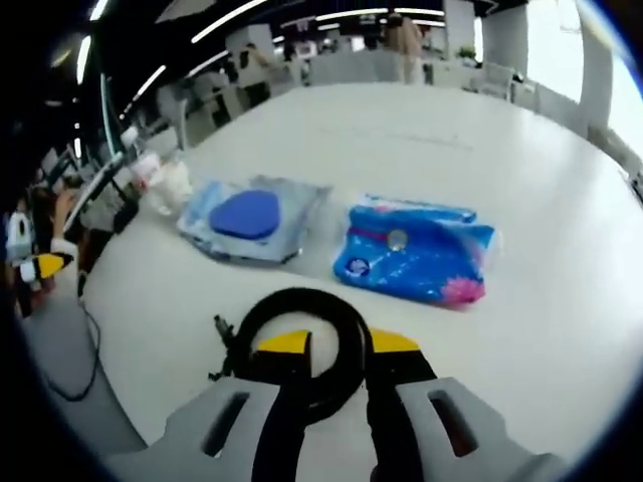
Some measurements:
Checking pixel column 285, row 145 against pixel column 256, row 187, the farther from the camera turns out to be pixel column 285, row 145.
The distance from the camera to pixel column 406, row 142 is 316 mm.
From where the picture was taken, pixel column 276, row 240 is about 203 mm away.
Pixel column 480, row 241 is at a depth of 143 mm.
